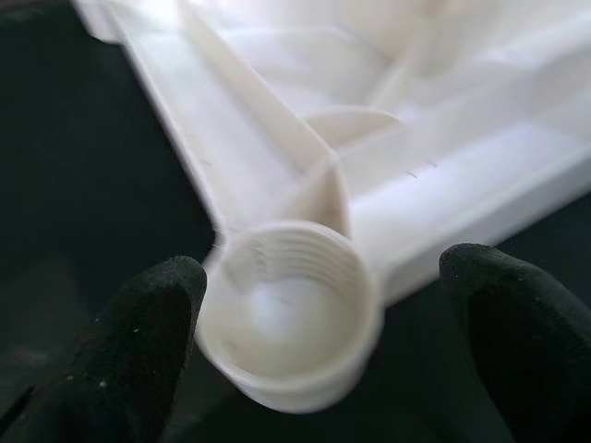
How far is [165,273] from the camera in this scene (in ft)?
0.28

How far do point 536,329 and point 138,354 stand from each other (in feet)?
0.23

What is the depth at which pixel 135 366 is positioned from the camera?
0.210ft

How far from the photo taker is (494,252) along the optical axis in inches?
3.34

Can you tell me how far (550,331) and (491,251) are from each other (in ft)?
0.08

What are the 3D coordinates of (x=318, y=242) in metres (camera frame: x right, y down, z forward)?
(0.006, 0.006, 0.112)

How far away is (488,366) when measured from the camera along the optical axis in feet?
0.26

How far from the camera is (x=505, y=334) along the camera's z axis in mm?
74

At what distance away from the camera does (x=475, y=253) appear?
0.291 feet

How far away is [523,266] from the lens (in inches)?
2.90

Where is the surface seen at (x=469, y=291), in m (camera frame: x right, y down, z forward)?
(0.039, 0.016, 0.085)

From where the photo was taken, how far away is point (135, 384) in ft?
0.21

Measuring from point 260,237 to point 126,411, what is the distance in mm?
59

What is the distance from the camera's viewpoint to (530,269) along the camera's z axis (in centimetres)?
7.2

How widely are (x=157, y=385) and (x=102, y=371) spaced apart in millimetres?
17

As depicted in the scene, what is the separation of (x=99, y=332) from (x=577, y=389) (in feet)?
0.25

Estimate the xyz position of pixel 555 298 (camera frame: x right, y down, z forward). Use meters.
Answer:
(0.045, 0.013, 0.066)
